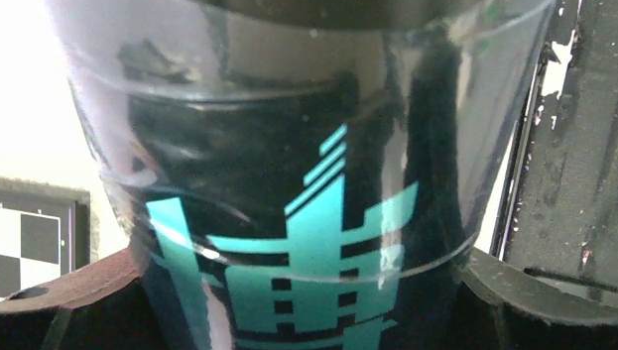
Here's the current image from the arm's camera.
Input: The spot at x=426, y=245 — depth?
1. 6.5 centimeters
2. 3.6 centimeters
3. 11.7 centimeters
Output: 1
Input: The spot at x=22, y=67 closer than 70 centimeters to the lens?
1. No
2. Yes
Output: 2
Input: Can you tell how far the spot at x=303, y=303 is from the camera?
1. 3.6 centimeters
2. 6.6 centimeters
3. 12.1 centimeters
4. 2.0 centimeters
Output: 2
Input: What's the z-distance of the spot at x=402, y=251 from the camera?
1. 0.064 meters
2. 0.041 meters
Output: 1
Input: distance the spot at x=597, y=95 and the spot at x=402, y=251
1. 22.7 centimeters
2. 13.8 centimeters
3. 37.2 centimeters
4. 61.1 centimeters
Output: 1
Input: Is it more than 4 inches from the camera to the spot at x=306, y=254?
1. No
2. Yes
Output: 1
